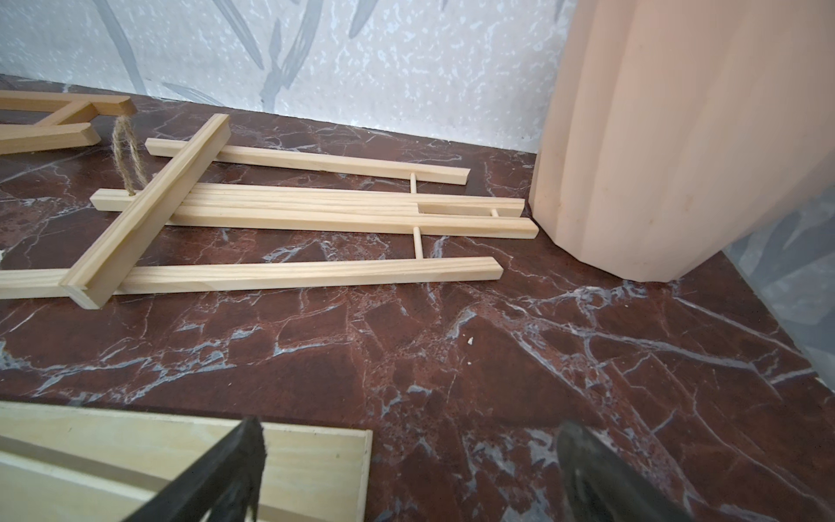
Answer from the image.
sensor-to-thin dowel located at (x=415, y=231) distance: 26.0 centimetres
the thin dowel located at (x=415, y=231) lateral position vs fingertips: 0.5 centimetres to the right
